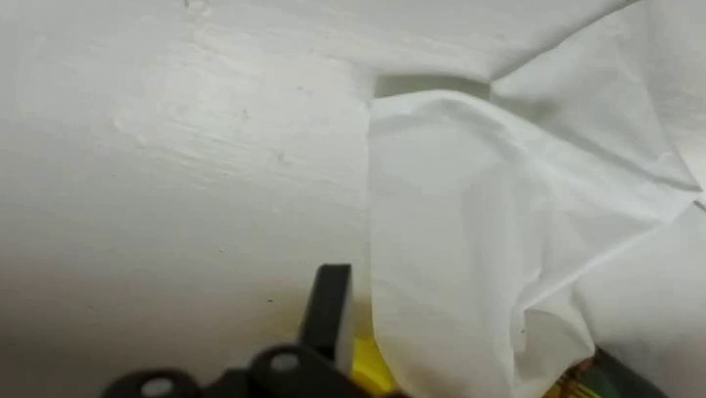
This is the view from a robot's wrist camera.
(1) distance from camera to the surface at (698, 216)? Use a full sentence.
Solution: The camera is separated from the surface at (698, 216) by 273 mm.
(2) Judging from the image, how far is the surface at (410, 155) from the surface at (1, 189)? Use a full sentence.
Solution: The vector from the surface at (410, 155) to the surface at (1, 189) has a length of 167 mm.
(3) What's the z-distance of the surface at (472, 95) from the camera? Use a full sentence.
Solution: Relative to the camera, the surface at (472, 95) sits at a depth of 264 mm.
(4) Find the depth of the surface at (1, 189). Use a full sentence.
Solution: The distance between the camera and the surface at (1, 189) comes out to 304 mm.
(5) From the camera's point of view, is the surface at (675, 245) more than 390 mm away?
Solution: no
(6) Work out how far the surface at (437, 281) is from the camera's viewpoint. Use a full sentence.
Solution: From the lens, the surface at (437, 281) is about 301 mm away.
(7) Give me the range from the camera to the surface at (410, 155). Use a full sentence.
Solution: In this image, the depth of the surface at (410, 155) is roughly 276 mm.
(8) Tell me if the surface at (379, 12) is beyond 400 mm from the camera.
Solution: no
